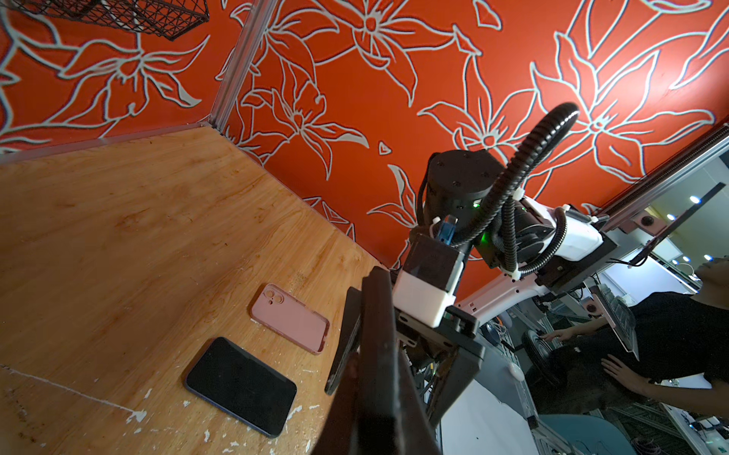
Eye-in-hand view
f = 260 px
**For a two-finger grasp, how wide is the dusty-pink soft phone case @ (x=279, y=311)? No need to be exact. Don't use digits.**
seven centimetres

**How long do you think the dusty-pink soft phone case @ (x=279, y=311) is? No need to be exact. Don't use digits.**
fifteen centimetres

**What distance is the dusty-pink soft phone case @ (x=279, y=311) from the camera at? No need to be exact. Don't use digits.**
forty-eight centimetres

